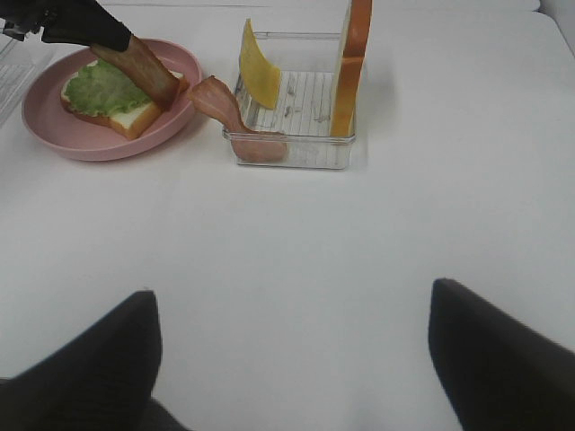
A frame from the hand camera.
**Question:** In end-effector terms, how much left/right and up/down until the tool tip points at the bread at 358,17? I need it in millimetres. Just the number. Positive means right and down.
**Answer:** [69, -80]

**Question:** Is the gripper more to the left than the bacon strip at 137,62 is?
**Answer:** No.

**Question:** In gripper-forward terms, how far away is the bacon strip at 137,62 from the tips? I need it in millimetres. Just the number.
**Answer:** 395

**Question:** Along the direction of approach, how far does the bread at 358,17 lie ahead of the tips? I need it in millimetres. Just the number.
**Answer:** 329

